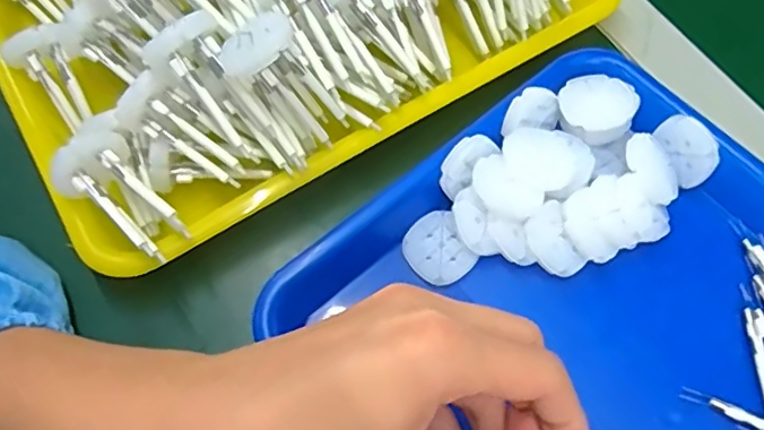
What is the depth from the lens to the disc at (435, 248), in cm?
31.7
